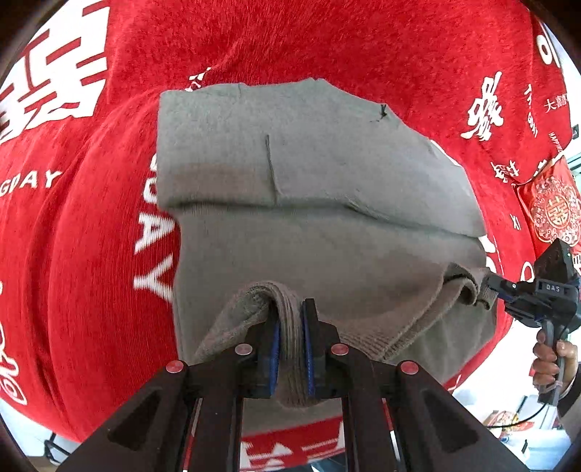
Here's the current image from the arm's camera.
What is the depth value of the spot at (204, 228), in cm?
15.8 centimeters
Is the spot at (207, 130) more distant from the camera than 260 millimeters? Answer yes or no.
no
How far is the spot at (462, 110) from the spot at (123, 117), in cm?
58.7 centimeters
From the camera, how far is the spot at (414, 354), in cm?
17.7 centimeters
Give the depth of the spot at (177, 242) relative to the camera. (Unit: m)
0.157 meters
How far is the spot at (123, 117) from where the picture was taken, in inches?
7.3 inches
